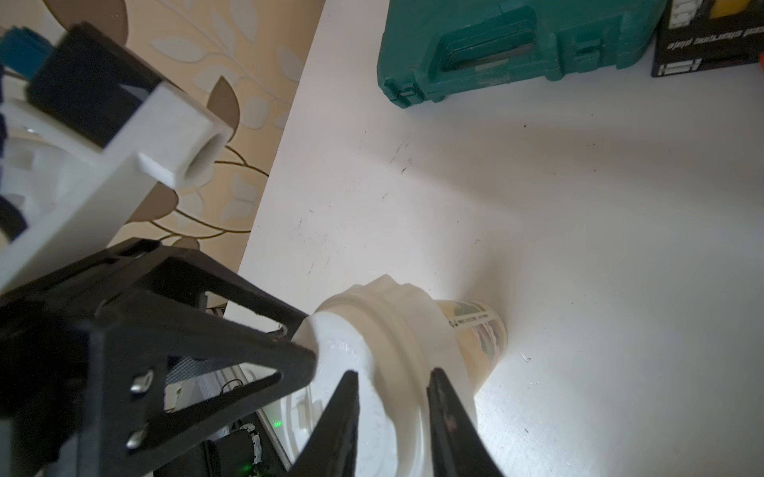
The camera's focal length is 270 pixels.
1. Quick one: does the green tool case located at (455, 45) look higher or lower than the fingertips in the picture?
Higher
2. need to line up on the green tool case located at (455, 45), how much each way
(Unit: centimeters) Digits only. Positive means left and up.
(-6.6, +12.7)
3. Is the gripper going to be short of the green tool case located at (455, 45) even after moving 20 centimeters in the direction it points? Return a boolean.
True
